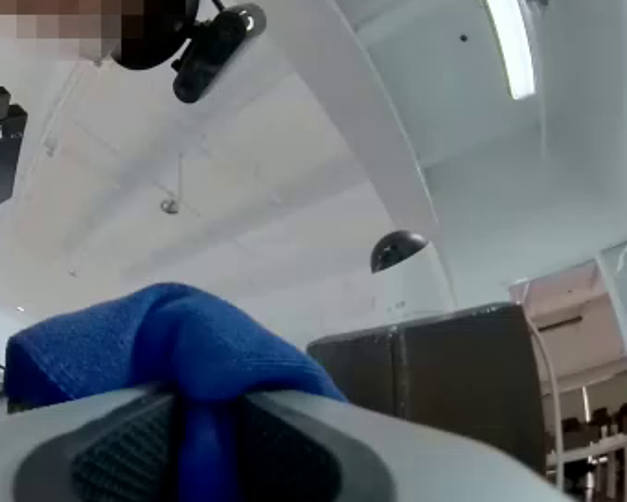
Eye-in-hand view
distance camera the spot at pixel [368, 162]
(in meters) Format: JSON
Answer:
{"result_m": 1.185}
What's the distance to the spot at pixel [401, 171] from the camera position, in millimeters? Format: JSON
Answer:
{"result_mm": 1236}
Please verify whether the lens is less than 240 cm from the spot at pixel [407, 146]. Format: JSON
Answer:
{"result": true}
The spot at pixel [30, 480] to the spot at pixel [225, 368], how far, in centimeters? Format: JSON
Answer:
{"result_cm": 7.1}
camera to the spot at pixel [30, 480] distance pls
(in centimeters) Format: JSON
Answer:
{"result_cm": 2.5}
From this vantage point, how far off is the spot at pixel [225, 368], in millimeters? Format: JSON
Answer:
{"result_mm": 93}
